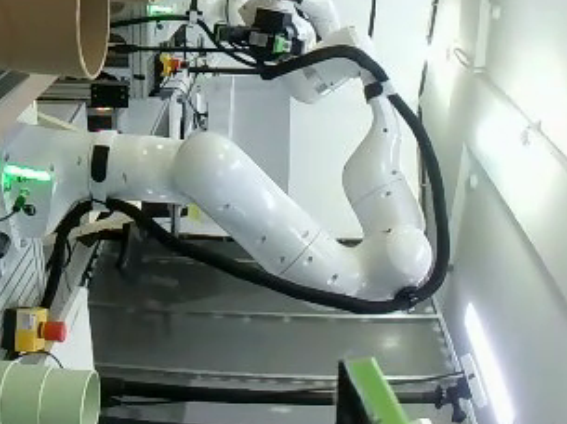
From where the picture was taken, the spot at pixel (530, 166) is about 137.0 in away.
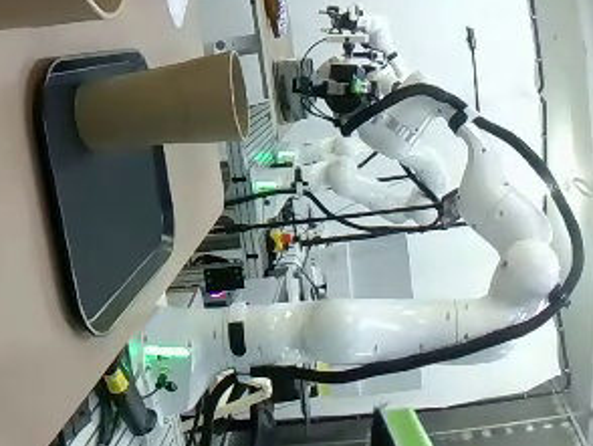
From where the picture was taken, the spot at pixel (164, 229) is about 38.9 in away.
